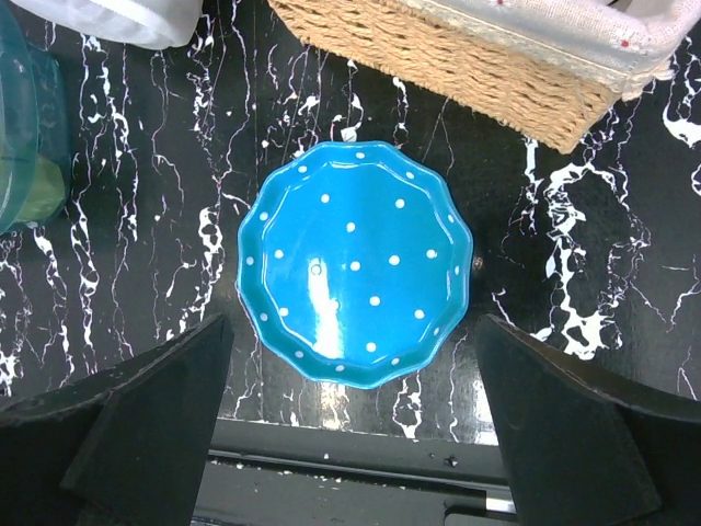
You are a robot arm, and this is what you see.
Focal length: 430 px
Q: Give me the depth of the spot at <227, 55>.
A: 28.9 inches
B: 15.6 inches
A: B: 15.6 inches
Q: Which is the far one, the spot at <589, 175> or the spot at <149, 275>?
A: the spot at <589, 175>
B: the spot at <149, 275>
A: B: the spot at <149, 275>
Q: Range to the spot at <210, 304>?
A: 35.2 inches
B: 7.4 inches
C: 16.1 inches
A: C: 16.1 inches
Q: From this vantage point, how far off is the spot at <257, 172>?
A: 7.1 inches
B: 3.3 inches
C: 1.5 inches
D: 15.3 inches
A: D: 15.3 inches
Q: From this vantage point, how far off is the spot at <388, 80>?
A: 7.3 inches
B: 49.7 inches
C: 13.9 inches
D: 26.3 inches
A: C: 13.9 inches
